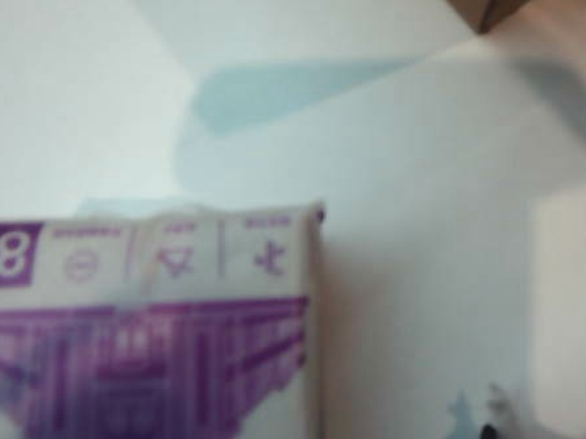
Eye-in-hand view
Q: Compare pixel x=406, y=246 with the pack located at x=145, y=355: which one is closer to the camera?
A: The pack located at x=145, y=355
Q: Can you tell me whether pixel x=83, y=368 or pixel x=174, y=133 is closer to the camera?
A: Pixel x=83, y=368
Q: So how far away from us is pixel x=453, y=32 in this picture? Report lengths in mm.
A: Approx. 123 mm
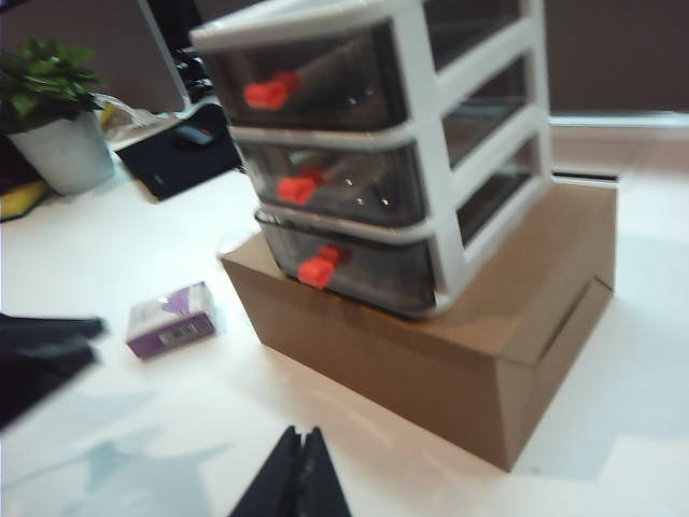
Q: Compare the potted plant located at x=64, y=140 with pixel x=646, y=212: which one is closer to the camera?
A: Pixel x=646, y=212
Q: Can you tell me whether pixel x=374, y=72 or pixel x=576, y=268 is closer to the camera?
A: Pixel x=374, y=72
Q: So how far away from us is pixel x=187, y=420 in this picture? Report lengths in mm.
A: Approx. 380 mm
